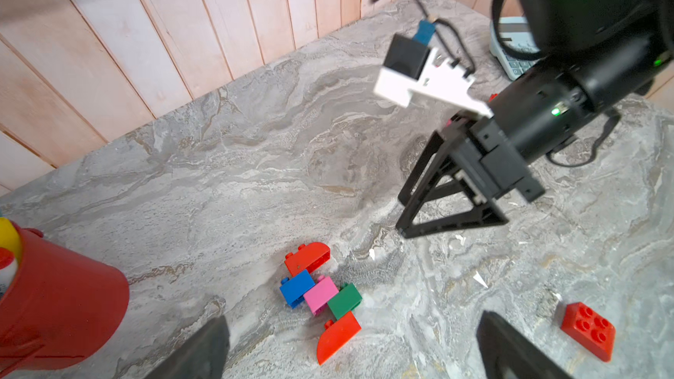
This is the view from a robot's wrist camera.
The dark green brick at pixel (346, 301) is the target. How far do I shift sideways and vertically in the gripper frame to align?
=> 0.3 in to the left; 5.2 in down
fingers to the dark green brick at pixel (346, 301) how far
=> Around 7.0 in
